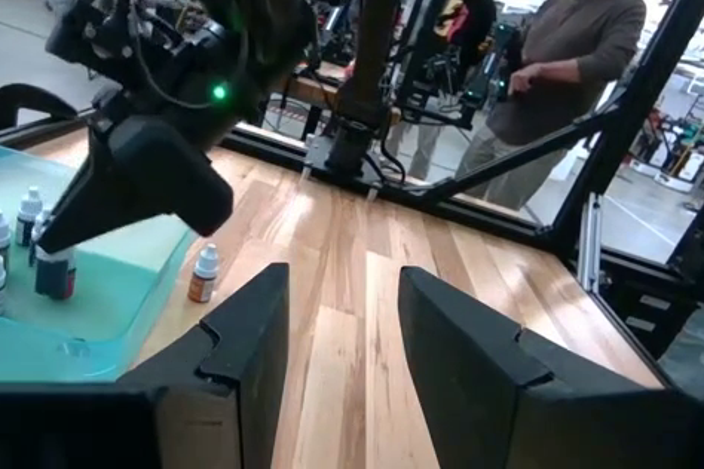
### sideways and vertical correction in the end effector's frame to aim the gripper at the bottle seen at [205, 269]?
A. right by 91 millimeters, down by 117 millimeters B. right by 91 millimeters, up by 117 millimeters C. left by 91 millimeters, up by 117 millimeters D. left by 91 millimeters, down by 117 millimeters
D. left by 91 millimeters, down by 117 millimeters

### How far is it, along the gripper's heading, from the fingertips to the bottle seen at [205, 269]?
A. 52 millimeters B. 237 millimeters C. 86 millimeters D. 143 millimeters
B. 237 millimeters

